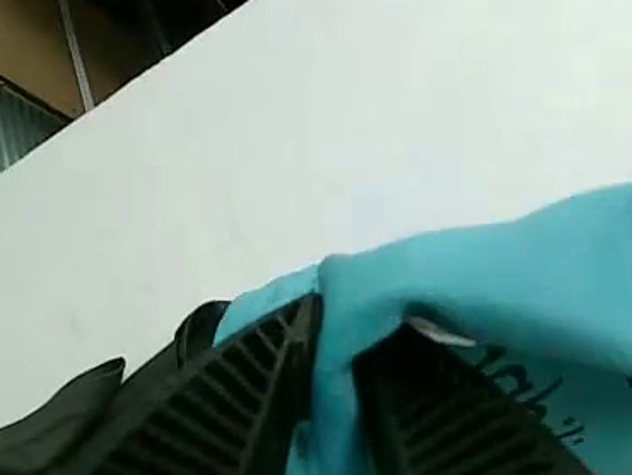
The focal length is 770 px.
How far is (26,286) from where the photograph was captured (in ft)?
1.817

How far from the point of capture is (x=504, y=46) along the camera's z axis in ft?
1.440

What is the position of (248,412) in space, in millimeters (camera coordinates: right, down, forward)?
(-9, 23, 103)

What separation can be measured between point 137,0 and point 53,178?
4.734 feet

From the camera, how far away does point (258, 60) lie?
0.535 metres

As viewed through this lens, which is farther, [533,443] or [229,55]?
[229,55]

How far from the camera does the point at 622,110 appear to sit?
1.270 ft

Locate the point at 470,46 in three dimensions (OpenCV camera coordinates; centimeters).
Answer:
(9.2, -11.4, 45.1)

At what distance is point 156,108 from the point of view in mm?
565

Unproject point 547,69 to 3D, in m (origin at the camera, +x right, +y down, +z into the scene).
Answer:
(0.129, -0.094, 0.419)

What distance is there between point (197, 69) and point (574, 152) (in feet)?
0.950

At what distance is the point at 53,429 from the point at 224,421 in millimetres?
358

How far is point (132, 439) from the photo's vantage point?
9.5cm

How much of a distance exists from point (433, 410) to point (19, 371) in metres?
0.471

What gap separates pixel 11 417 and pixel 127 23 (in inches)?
61.52

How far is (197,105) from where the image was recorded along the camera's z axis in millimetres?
546

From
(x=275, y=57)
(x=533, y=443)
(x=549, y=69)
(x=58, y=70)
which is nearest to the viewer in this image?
(x=533, y=443)

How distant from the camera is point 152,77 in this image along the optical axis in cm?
58.3

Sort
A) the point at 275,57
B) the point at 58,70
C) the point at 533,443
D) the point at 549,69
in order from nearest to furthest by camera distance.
1. the point at 533,443
2. the point at 549,69
3. the point at 275,57
4. the point at 58,70

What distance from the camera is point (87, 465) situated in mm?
91

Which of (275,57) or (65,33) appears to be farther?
(65,33)

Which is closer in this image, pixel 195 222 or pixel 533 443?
pixel 533 443

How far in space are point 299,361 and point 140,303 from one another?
15.44 inches
